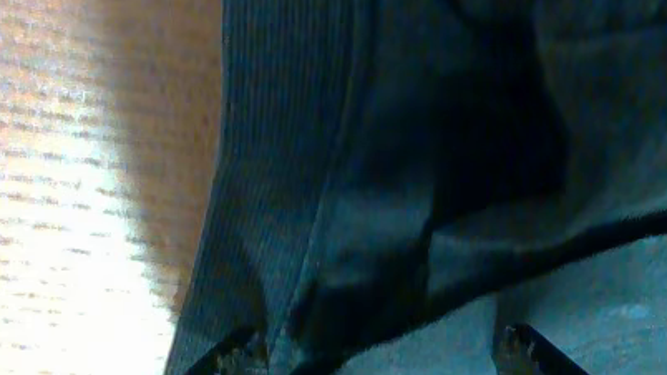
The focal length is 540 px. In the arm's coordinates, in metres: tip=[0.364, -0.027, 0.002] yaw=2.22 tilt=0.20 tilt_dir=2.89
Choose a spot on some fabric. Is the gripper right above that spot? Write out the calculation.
Fabric: at (566, 57)
Spot straight below the gripper: (375, 342)
Error right in the image ≈ 0.030 m
Error up in the image ≈ 0.051 m
Image right, in the arm's axes = (cos(yaw), sin(yaw)) = (cos(2.22), sin(2.22)) = (-0.605, 0.797)
Image up, in the arm's axes = (-sin(yaw), cos(yaw)) = (-0.797, -0.605)
Move = error right * image right + error up * image up = 0.030 * (-0.605, 0.797) + 0.051 * (-0.797, -0.605) = (-0.059, -0.007) m
Goal = tip + move = (0.364, -0.027) + (-0.059, -0.007) = (0.305, -0.034) m
Length of the move = sqrt((-0.059)^2 + (-0.007)^2) = 0.059 m
Lined up (within 0.02 m)? 0.059 >= 0.02, so no
